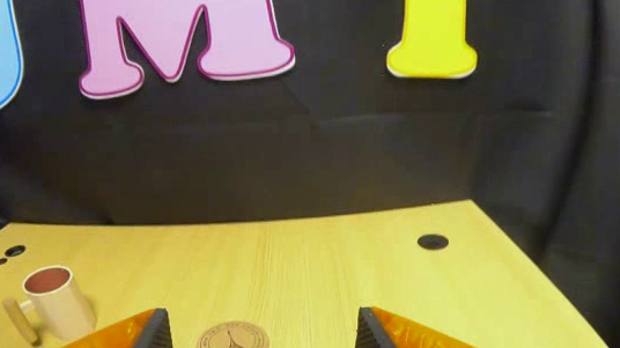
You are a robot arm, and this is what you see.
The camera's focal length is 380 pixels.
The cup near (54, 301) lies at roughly 38 cm from the camera.
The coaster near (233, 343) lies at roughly 42 cm from the camera.
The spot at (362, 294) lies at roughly 51 cm from the camera.
